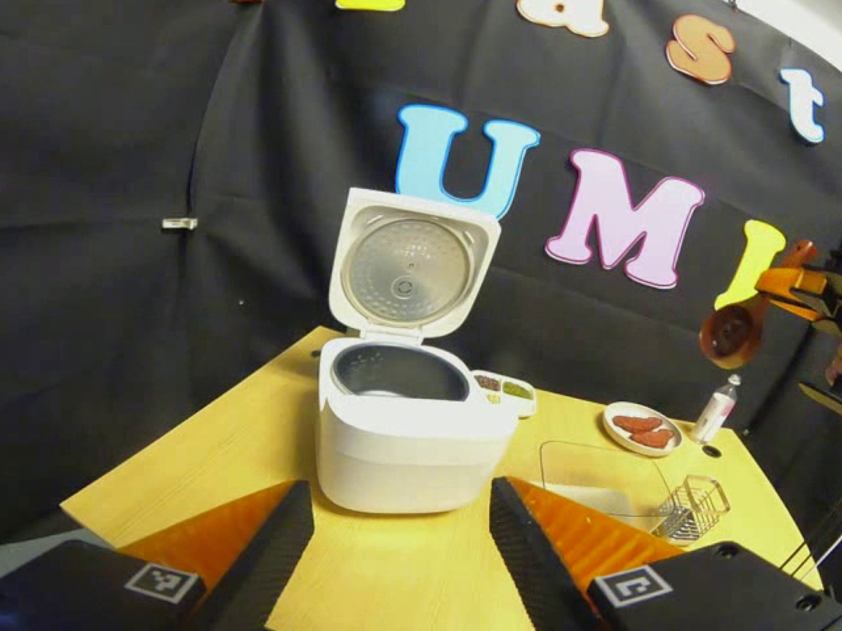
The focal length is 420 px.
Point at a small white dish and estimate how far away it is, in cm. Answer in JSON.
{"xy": [614, 409], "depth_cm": 85.4}
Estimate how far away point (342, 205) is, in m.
0.983
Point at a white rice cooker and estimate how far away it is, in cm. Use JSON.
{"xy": [416, 427], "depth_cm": 42.1}
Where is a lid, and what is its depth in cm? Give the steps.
Position in the image: (416, 243)
Edges: (334, 254), (480, 283)
Apparent size = sqrt((480 - 334)^2 + (283 - 254)^2) = 149 px
Physical size: about 23.7 cm
Distance = focal length * physical size / apparent size = 420 * 23.7 / 149 = 66.8 cm
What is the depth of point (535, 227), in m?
0.925
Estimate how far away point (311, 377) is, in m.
0.797
